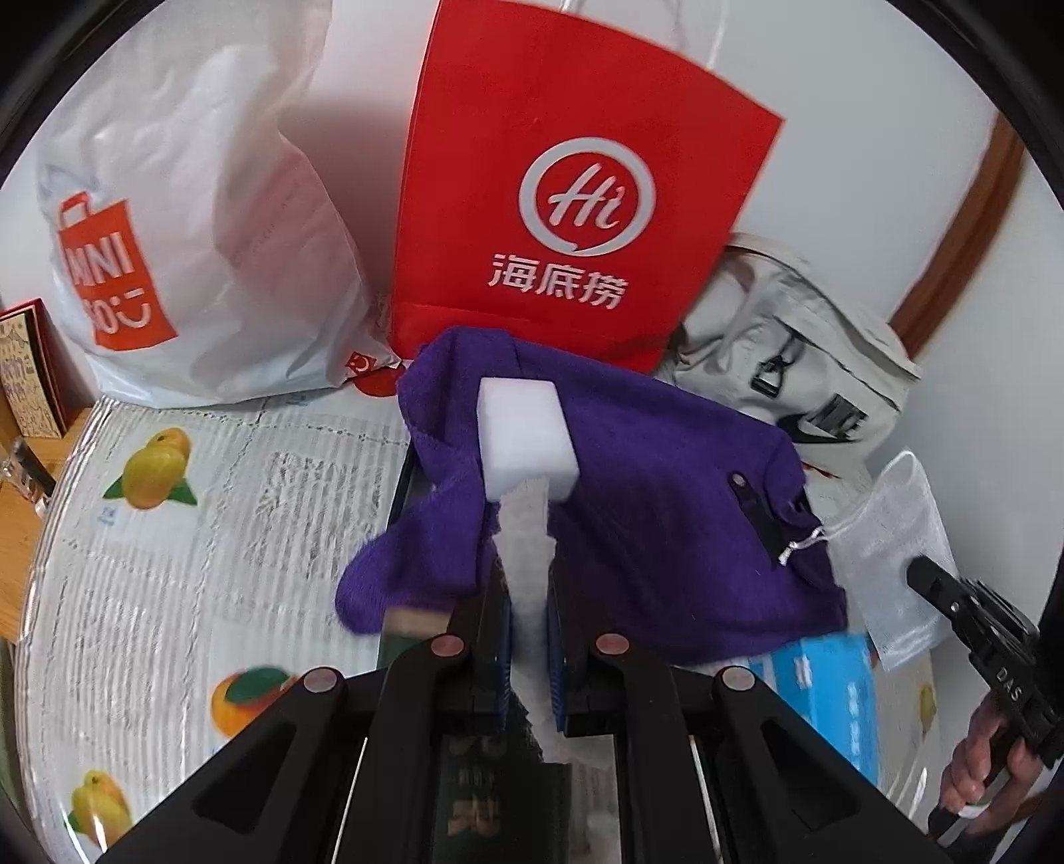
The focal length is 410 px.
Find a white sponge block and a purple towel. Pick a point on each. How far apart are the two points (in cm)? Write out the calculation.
White sponge block: at (529, 432), depth ≈ 23.9 cm
Purple towel: at (665, 506), depth ≈ 29.0 cm
Difference across the image ≈ 11.3 cm
Depth difference = 29.0 − 23.9 = 5.1 cm
Distance = √(difference across the image² + depth difference²) = √(11.3² + 5.1²) = 12.4 cm
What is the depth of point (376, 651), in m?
0.185
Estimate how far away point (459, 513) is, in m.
0.220
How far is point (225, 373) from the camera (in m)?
0.196
